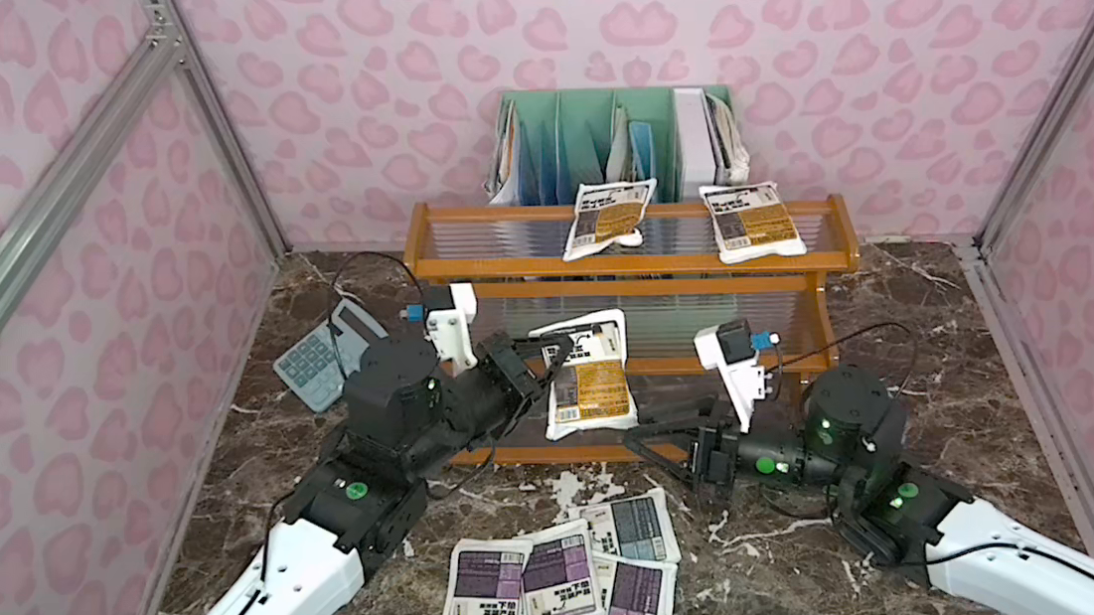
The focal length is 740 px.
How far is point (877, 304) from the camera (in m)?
1.156
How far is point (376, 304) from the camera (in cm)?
116.9
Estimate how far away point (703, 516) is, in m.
0.937
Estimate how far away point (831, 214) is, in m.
0.856
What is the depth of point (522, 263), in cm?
80.8
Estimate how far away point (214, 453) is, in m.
1.011
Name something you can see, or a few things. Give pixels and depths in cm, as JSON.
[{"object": "green file organizer with folders", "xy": [557, 141], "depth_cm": 108.6}]
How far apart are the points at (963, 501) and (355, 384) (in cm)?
46.9
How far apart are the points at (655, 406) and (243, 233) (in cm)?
81.5
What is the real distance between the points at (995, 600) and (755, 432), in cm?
21.1
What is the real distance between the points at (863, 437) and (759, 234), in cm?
31.1
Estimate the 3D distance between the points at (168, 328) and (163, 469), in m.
0.186
